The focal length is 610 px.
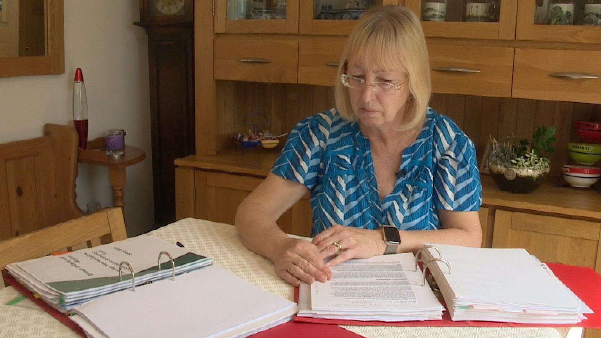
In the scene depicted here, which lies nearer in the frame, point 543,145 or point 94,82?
point 543,145

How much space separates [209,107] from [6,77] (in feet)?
2.68

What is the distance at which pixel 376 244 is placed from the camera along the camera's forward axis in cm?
133

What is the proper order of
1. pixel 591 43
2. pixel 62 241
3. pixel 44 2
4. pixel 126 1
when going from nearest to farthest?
pixel 62 241, pixel 591 43, pixel 44 2, pixel 126 1

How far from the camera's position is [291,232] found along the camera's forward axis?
8.38ft

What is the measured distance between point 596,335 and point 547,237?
0.37m

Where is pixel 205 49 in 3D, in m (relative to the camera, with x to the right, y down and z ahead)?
(-0.42, -0.52, 2.69)

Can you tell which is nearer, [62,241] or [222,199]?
[62,241]

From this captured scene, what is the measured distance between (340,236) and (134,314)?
47 cm

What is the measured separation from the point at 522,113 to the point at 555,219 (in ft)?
1.92

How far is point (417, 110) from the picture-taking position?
161 cm

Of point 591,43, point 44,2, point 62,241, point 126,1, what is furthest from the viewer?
point 126,1

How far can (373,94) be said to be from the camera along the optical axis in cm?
153

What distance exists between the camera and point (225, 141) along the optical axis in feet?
9.41

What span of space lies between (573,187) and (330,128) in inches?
45.5

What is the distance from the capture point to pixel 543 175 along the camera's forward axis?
2215mm

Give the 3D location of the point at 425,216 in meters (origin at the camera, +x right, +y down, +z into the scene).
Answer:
(0.32, 0.12, 1.59)

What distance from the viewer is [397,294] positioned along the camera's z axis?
3.63ft

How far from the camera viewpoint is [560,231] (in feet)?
6.89

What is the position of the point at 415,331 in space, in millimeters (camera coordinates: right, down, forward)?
(190, 270, 1016)

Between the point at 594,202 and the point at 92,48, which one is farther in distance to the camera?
the point at 92,48

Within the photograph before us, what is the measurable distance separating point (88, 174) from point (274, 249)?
5.79 feet

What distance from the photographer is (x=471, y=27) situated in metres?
2.22
